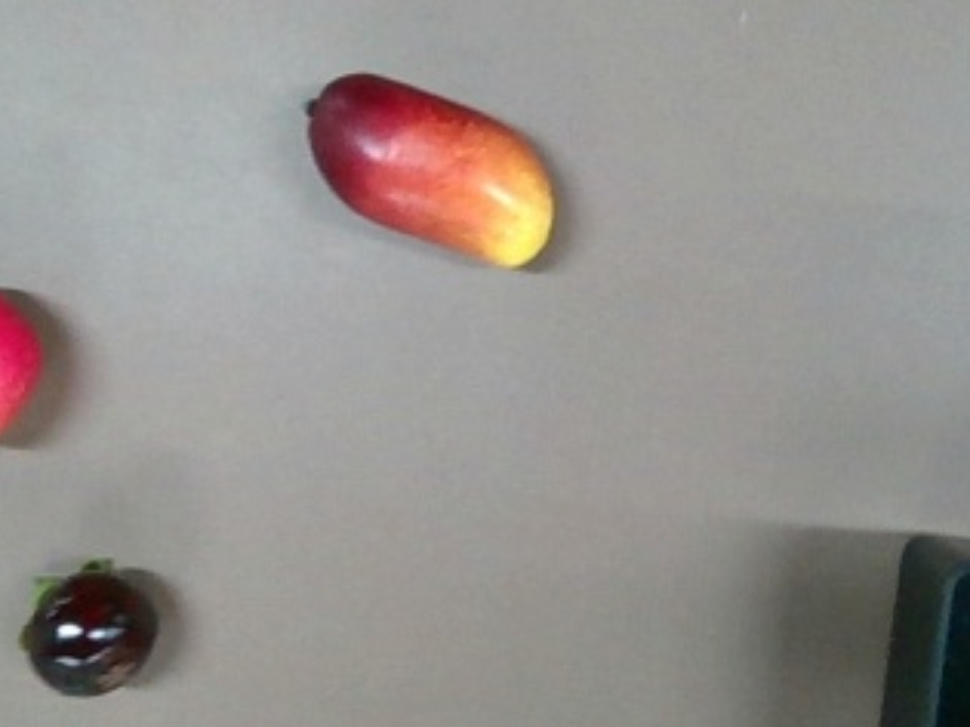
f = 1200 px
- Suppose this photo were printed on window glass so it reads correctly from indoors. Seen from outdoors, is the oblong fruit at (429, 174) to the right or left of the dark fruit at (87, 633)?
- left
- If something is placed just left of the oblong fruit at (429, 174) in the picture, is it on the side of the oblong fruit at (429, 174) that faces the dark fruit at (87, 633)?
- yes
